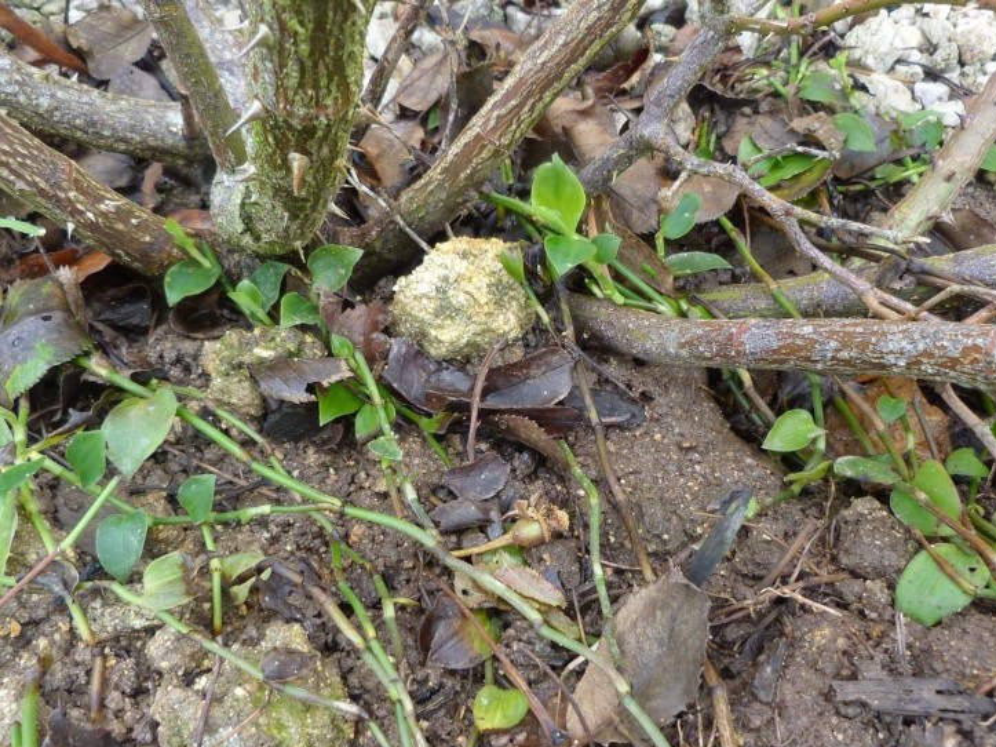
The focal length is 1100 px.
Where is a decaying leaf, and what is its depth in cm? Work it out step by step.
Position in the image: (648, 658)
Opposite edges: (593, 736), (696, 587)
Apparent size = √((696 − 593)² + (736 − 587)²) = 181 px
Real size ≈ 6.2 cm
Depth = focal length × real size ÷ apparent size = 1100 × 6.2 ÷ 181 = 37.7 cm
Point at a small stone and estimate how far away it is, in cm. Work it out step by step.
Position in the image: (460, 301)
Opposite edges: (393, 313), (522, 288)
Apparent size = √((522 − 393)² + (313 − 288)²) = 131 px
Real size ≈ 5.3 cm
Depth = focal length × real size ÷ apparent size = 1100 × 5.3 ÷ 131 = 44.5 cm
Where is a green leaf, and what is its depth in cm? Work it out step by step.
Position in the image: (937, 585)
Opposite edges: (897, 608), (978, 558)
Apparent size = √((978 − 897)² + (608 − 558)²) = 95 px
Real size ≈ 3.4 cm
Depth = focal length × real size ÷ apparent size = 1100 × 3.4 ÷ 95 = 39.4 cm
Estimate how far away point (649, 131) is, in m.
0.44
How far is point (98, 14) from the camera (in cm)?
51.9
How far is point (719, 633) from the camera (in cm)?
40.6
